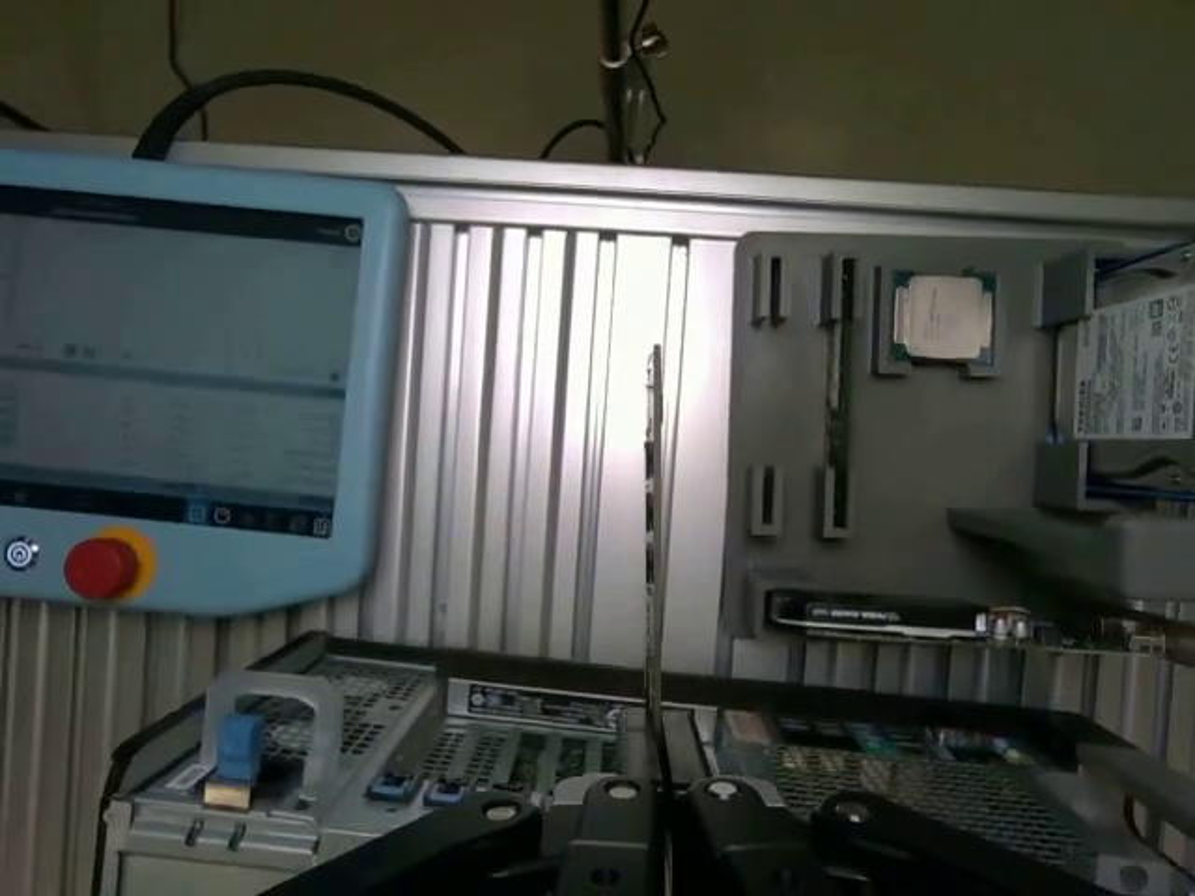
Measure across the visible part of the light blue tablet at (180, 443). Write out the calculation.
Physical size ≈ 22.4 cm
Edge pixels: (166, 610), (205, 169)
Size in pixels = √((205 - 166)² + (610 - 169)²) = 443 px
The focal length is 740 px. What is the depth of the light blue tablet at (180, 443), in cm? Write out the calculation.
Depth = focal length × physical size / size in pixels = 740 × 22.4 / 443 = 37.4 cm
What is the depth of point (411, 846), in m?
0.09
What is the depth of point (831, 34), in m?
1.24
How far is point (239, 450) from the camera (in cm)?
37.3
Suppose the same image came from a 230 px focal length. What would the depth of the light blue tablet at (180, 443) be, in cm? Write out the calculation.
Depth = focal length × physical size / size in pixels = 230 × 22.4 / 443 = 11.6 cm
